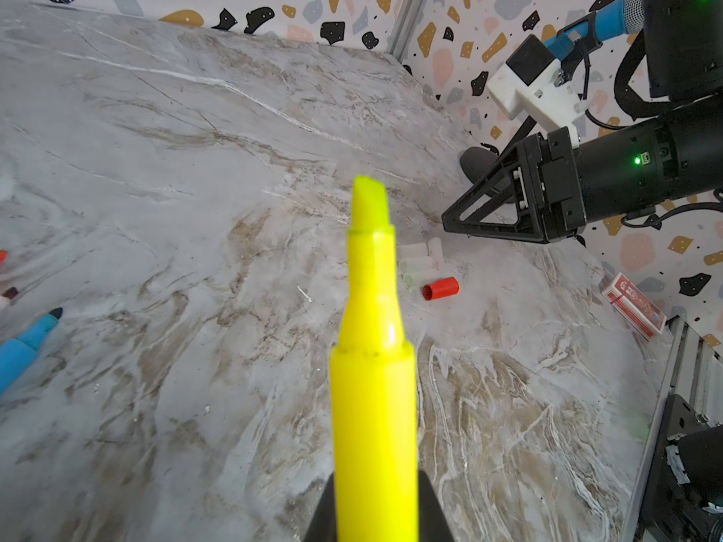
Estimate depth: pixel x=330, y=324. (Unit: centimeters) 28.4 centimeters.
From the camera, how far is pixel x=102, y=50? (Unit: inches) 15.1 inches.
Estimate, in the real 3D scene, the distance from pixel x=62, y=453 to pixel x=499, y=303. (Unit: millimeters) 374 millimeters.
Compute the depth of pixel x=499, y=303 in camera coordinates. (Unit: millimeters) 383 millimeters.
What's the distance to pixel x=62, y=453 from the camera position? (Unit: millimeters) 179 millimeters.
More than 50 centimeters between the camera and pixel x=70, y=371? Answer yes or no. No.
